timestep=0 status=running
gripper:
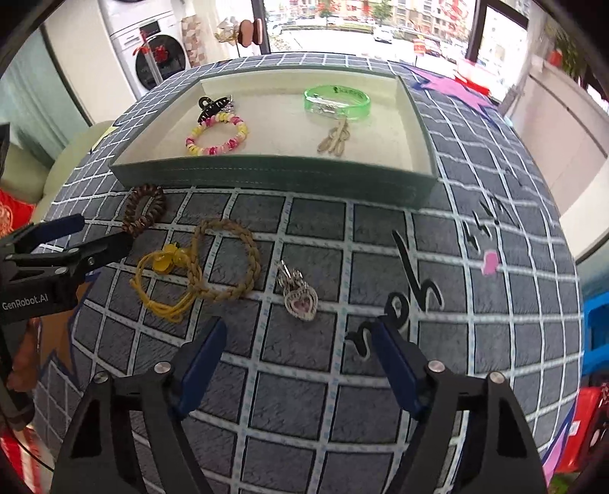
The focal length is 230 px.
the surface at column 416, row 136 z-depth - 167 mm
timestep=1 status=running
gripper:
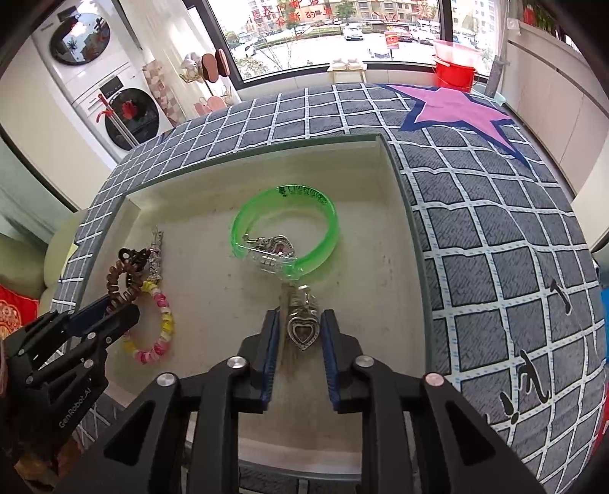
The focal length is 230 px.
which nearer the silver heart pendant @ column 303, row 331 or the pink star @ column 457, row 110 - The silver heart pendant
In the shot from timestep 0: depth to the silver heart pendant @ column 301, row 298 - 127 mm
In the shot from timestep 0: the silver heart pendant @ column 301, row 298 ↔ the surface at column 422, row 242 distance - 89 mm
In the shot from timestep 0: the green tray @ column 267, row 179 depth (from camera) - 157 mm
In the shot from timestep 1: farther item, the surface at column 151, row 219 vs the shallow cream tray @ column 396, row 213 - The surface at column 151, row 219
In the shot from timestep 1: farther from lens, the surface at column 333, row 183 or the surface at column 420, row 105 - The surface at column 420, row 105
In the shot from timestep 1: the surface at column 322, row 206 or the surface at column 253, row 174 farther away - The surface at column 253, row 174
